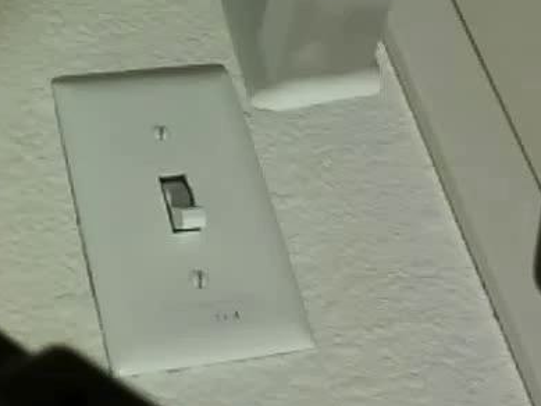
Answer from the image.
Estimate depth: the spot at pixel (82, 266).
approx. 36.7 centimeters
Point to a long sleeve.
This photo doesn't show any long sleeve.
How much farther from the viewer is the spot at pixel (486, 123) than the spot at pixel (135, 230)?
approx. 7.9 centimeters
